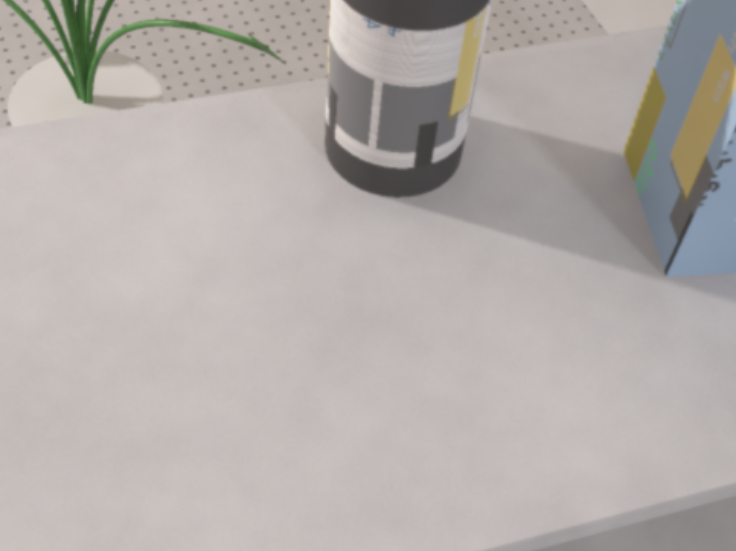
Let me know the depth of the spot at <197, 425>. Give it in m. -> about 0.318m
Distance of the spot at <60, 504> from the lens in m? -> about 0.300m
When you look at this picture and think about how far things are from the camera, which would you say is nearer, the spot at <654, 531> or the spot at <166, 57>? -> the spot at <654, 531>
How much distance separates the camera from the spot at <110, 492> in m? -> about 0.303m
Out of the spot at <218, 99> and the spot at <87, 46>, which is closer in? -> the spot at <218, 99>
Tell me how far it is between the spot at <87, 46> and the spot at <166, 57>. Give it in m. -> about 0.176m
